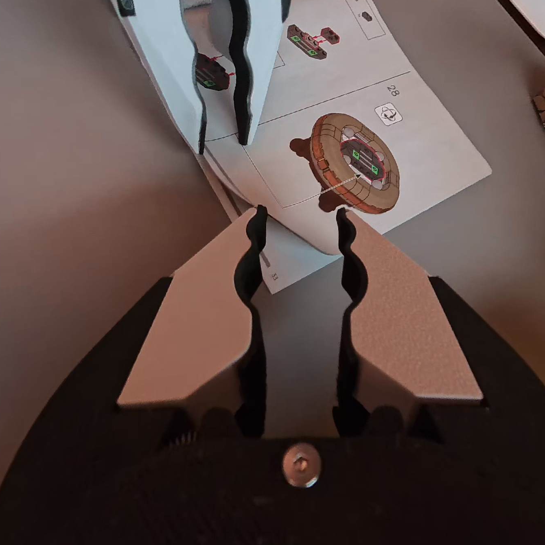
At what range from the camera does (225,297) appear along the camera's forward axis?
3.53 inches

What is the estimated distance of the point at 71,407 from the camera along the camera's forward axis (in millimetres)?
70

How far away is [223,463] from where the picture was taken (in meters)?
0.055

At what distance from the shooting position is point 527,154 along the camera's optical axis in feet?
0.697

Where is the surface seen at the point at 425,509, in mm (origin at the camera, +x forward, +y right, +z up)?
(48, 22, -32)

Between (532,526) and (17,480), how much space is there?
0.077 meters

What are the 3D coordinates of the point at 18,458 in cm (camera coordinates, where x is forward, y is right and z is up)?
(6.4, -4.1, -3.0)

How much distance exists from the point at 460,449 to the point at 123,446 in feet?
0.188

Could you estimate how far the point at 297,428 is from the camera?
16.2 centimetres

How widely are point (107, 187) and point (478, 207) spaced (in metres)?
0.222

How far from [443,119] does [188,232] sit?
0.191 metres

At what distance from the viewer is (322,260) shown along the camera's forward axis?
18.1 cm

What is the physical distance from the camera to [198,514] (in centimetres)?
5.1

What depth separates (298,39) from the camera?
0.695ft

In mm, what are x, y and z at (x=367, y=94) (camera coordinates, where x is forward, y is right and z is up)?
(210, 67, 126)

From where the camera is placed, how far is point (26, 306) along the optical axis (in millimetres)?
162
